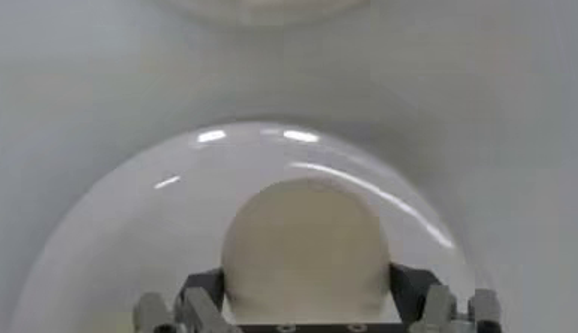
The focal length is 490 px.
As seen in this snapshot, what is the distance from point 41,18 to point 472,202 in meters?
0.342

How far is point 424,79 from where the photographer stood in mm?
377

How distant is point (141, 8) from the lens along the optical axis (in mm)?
358

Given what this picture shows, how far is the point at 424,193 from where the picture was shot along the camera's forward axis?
365mm

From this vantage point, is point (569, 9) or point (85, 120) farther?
point (569, 9)

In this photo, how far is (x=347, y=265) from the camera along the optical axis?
224mm

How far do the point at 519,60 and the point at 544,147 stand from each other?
0.071 metres

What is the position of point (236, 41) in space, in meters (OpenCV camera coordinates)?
(-0.039, -0.093, 0.364)

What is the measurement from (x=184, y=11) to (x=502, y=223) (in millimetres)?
285

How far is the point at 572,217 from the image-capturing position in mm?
376

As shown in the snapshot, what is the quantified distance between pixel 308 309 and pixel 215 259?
12.9 cm

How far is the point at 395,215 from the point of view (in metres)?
0.343

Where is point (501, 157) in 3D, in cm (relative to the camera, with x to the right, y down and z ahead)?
(16.2, -0.7, 37.6)

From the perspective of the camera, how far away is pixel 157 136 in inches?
13.72

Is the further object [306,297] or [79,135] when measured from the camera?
[79,135]

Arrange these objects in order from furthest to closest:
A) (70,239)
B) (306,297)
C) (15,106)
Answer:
(15,106), (70,239), (306,297)

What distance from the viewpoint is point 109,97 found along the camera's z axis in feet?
1.141

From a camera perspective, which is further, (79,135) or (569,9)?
(569,9)

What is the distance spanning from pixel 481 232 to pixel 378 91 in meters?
0.130

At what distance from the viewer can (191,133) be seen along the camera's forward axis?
325 mm

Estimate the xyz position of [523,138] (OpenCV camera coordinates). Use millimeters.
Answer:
(181, -22, 379)

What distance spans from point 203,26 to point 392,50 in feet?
0.470

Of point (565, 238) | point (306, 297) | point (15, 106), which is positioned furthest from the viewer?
point (565, 238)
